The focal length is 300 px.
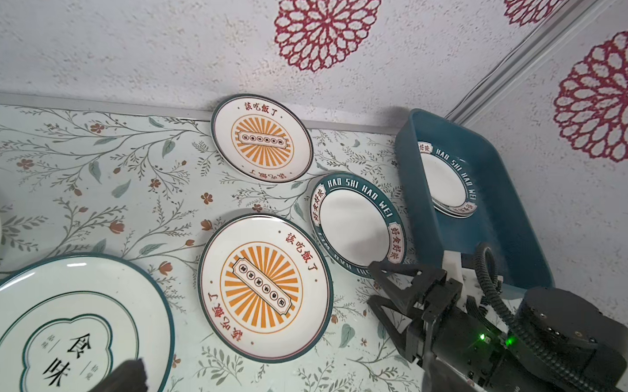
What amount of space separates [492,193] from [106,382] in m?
0.759

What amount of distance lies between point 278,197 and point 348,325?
204 mm

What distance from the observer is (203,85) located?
0.486m

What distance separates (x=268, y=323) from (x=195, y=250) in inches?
4.95

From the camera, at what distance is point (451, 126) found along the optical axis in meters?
0.687

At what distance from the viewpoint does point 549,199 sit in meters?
0.666

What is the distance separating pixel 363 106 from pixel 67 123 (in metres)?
0.540

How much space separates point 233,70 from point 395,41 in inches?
11.56

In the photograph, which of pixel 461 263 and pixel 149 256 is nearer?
pixel 149 256

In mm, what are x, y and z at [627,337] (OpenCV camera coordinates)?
(235, 100, 247)

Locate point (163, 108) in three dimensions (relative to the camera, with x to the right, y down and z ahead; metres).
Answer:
(-0.247, -0.134, 0.465)

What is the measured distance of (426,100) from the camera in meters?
0.733

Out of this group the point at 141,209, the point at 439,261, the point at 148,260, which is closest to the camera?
the point at 148,260

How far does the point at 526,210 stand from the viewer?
27.50 inches

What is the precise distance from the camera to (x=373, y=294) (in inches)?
17.54

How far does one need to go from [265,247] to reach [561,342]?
0.307m

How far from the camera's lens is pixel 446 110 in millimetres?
793

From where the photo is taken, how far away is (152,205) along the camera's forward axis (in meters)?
0.366

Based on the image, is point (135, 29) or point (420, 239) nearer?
point (135, 29)

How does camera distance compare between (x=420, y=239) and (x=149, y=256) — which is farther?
(x=420, y=239)

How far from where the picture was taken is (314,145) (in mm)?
569

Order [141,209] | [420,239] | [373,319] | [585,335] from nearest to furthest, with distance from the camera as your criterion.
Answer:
[585,335] < [141,209] < [373,319] < [420,239]

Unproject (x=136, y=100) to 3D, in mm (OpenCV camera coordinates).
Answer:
(-286, -143, 454)
